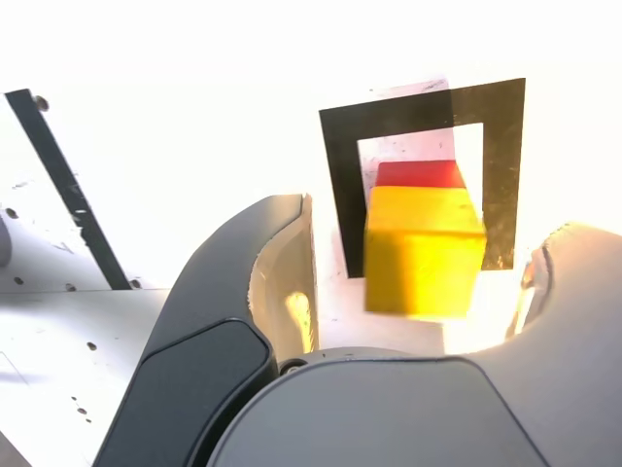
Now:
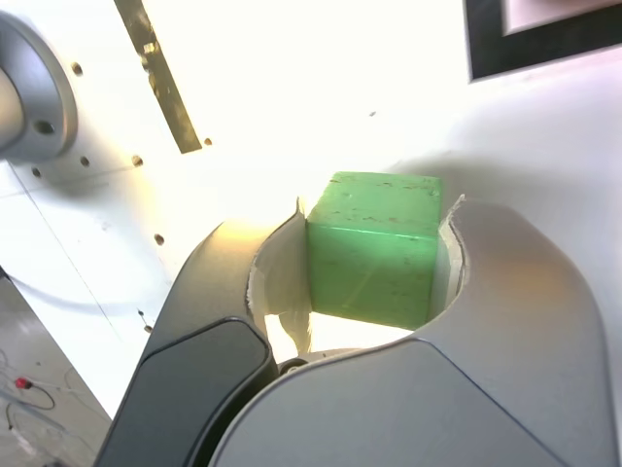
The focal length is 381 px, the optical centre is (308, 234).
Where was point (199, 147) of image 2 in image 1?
[128, 287]
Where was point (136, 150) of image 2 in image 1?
[69, 280]
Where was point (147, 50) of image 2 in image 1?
[79, 212]
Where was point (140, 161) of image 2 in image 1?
[73, 288]
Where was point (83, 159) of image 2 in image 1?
[17, 279]
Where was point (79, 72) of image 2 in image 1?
[13, 215]
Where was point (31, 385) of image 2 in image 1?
out of view
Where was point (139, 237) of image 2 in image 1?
[73, 343]
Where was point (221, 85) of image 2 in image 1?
[145, 246]
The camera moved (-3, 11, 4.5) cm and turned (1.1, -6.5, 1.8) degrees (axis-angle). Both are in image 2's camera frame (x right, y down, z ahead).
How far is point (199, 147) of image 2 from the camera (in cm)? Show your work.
In image 1: (128, 287)
Lens distortion: small
Corrected for the turn = (128, 287) rotated by (-1.1, 6.5, -1.8) degrees = (180, 297)
Parallax in y = 297 − 147 = 150 px
Pixels from centre = 297 − 234 = 63 px
Depth = (focal length × move down − pixels from centre × move ahead) / parallax = (381 × 11 − 63 × 4.5) / 150 = (4191 − 283.5) / 150 = 3907.5 / 150 = 26.1 cm
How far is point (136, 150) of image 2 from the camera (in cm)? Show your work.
In image 1: (69, 280)
Lens distortion: small
Corrected for the turn = (69, 280) rotated by (-1.1, 6.5, -1.8) degrees = (126, 291)
Parallax in y = 291 − 150 = 141 px
Pixels from centre = 291 − 234 = 57 px
Depth = (focal length × move down − pixels from centre × move ahead) / parallax = (381 × 11 − 57 × 4.5) / 141 = (4191 − 256.5) / 141 = 3934.5 / 141 = 27.9 cm
